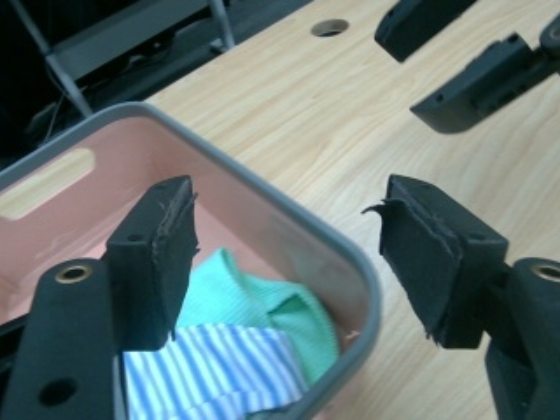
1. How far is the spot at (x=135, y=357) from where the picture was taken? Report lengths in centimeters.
21.6 centimeters
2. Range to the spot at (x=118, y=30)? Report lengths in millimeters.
1541 millimeters
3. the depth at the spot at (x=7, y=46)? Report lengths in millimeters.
1635 millimeters
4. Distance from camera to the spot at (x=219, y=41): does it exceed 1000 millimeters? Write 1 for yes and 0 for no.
1
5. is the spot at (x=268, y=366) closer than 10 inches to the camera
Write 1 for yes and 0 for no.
1
